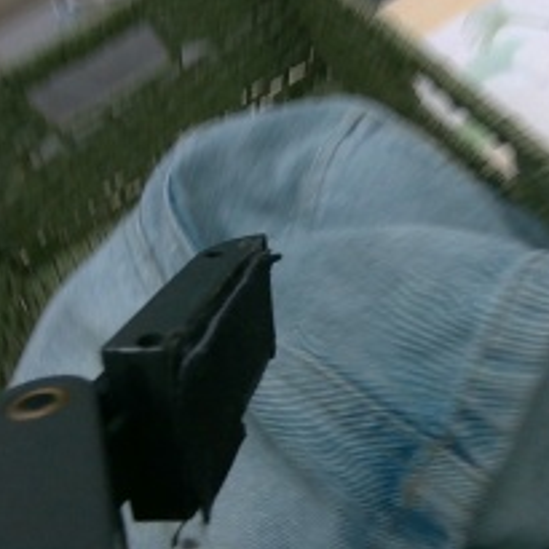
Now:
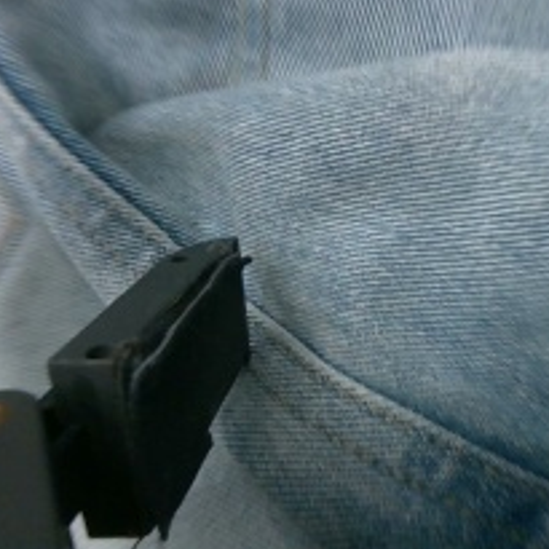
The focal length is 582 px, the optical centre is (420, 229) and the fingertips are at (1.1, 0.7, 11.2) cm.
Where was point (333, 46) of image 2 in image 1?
[345, 227]
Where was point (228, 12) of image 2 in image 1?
[294, 210]
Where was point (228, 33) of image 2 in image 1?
[292, 220]
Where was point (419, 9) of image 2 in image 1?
[389, 211]
